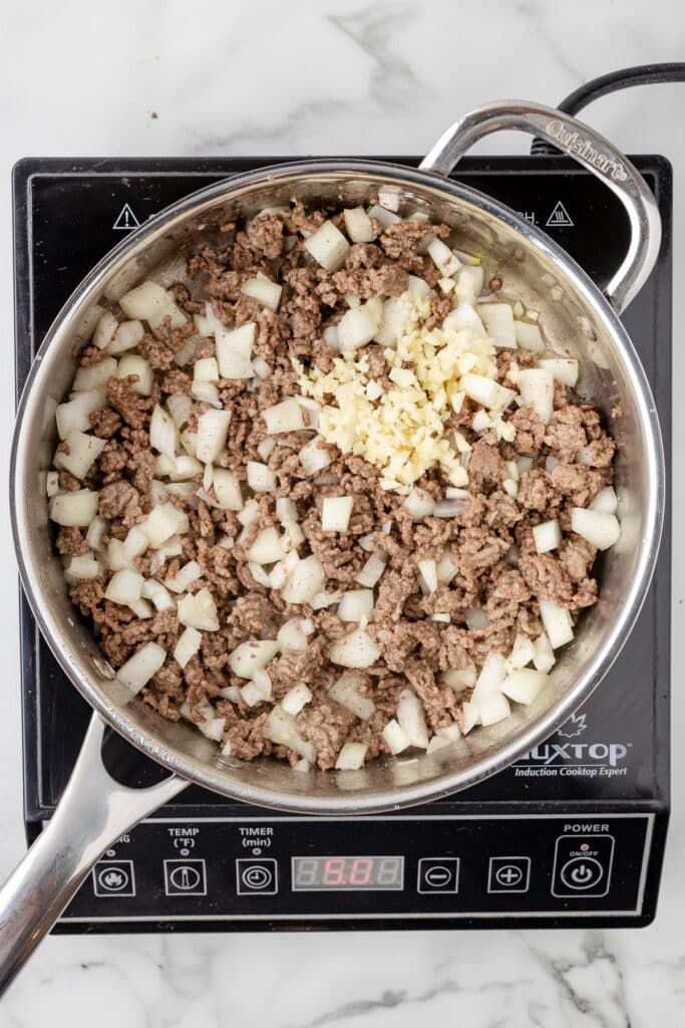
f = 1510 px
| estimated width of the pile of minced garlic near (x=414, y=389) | 8.9 centimetres. |
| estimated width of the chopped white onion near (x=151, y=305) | 1.6 centimetres. |
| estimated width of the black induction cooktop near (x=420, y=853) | 29.7 centimetres. |
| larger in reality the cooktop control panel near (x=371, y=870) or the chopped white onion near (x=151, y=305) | The cooktop control panel. |
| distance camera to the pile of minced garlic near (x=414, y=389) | 66.4 centimetres. |
